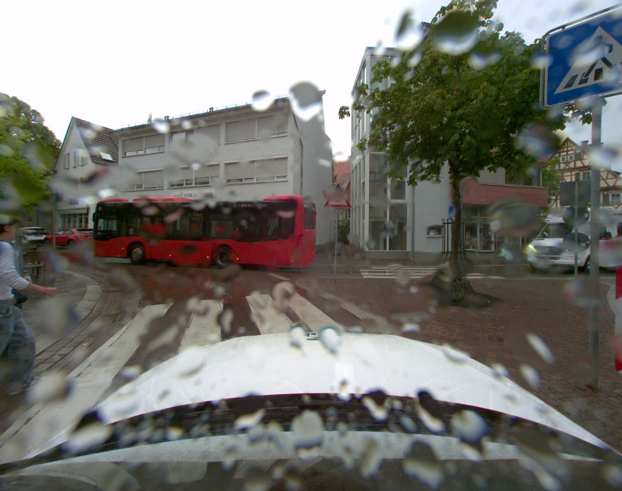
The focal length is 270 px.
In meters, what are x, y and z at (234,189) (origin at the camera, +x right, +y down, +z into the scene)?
(-5.01, -3.62, 17.28)

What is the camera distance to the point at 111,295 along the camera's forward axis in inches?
262

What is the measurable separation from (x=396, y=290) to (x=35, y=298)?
6.51 meters

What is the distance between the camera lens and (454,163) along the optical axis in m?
6.15

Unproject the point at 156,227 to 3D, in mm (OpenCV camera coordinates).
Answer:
(-7219, -826, 12453)

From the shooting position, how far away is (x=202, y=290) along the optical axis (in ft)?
37.0

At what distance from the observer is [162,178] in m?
19.7

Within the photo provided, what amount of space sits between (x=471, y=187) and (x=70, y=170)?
112 ft

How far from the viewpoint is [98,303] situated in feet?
19.1

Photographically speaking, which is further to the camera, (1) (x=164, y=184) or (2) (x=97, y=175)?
(2) (x=97, y=175)

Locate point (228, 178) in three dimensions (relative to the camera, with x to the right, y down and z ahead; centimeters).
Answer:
(-551, -442, 1763)

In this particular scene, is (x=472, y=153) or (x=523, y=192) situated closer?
(x=472, y=153)

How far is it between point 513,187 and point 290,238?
590 inches

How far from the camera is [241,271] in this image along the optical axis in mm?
10500

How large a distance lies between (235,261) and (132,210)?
5.47 meters

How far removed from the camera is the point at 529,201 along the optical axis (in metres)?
16.7

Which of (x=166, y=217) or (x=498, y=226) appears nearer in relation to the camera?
(x=166, y=217)

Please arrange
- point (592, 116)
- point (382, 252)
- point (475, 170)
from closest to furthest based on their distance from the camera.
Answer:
point (592, 116) < point (475, 170) < point (382, 252)

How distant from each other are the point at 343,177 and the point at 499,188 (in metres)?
17.6

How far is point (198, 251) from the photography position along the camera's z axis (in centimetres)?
1139

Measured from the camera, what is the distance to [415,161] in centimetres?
696

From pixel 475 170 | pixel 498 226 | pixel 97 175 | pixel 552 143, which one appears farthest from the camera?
pixel 97 175

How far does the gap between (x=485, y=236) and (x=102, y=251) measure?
2368 centimetres
